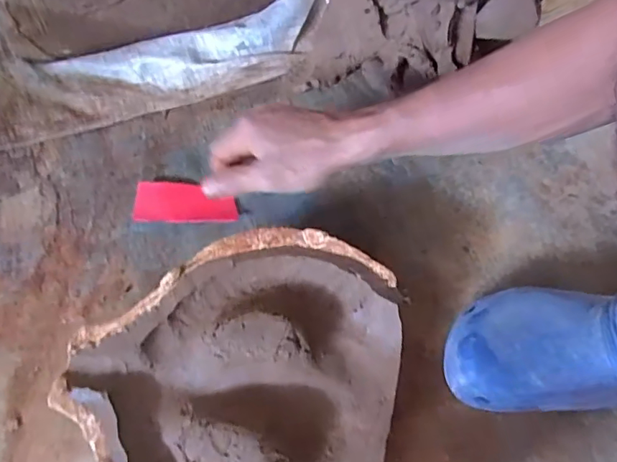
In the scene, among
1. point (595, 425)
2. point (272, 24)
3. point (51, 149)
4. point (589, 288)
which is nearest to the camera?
point (595, 425)

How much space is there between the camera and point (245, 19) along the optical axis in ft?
2.175

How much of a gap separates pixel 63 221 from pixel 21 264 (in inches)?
2.34

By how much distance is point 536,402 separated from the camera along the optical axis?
43.3 centimetres

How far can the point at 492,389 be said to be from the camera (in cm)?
42.9

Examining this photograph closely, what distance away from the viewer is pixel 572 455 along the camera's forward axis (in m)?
0.448

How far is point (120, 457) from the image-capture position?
38.5 cm

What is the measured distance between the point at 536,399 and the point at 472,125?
0.770ft

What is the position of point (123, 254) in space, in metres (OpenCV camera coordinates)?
(-0.189, 0.024, 0.521)

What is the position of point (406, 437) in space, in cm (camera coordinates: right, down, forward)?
(8.5, 17.9, 44.1)

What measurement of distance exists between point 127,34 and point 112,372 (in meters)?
0.422

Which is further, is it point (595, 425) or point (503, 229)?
point (503, 229)

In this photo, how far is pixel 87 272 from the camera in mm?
509

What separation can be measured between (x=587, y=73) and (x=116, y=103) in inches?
19.37

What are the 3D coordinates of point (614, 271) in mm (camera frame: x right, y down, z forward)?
(316, 42, 527)

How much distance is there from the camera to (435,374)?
0.473 metres

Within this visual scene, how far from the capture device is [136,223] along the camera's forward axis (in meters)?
0.538

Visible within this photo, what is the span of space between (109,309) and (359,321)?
242 millimetres

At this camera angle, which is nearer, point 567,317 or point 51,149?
point 567,317

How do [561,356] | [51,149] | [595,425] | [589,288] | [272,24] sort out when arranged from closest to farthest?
[561,356] < [595,425] < [589,288] < [51,149] < [272,24]

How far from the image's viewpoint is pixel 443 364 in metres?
0.474

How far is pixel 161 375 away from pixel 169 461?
0.228ft

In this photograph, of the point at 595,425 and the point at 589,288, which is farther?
the point at 589,288
